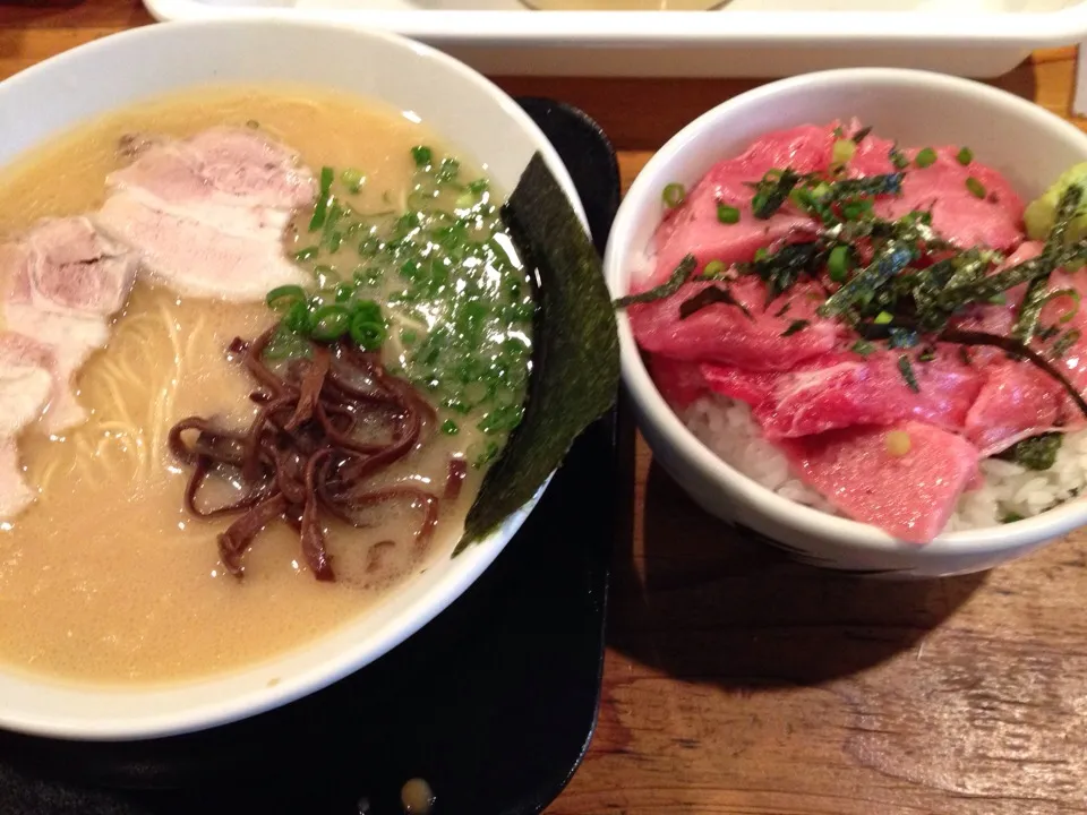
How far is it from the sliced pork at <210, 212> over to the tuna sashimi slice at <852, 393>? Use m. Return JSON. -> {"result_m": 0.189}
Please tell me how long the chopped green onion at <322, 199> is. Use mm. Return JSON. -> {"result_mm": 19}
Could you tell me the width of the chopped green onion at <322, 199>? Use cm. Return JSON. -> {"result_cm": 0.3}
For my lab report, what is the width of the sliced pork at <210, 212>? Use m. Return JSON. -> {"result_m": 0.048}
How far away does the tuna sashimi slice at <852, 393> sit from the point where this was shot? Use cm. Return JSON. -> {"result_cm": 27.9}
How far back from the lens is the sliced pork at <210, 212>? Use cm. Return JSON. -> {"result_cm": 35.2}
